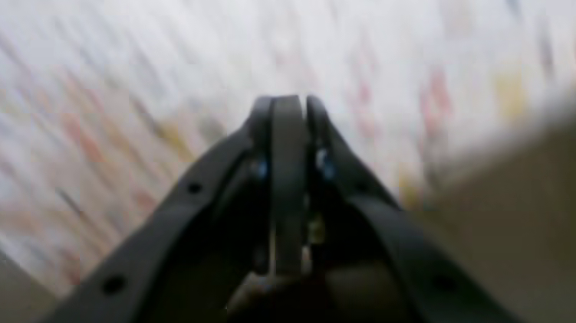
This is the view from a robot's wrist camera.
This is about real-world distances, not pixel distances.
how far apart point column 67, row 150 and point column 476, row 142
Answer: I get 21.2 centimetres.
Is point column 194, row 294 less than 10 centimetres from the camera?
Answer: Yes.
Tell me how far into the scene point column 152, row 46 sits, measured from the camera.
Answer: Maybe 19.5 centimetres.
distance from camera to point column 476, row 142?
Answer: Roughly 17.9 centimetres.
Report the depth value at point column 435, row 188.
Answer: Somewhere near 19.3 centimetres.
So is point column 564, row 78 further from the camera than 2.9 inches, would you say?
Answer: Yes.
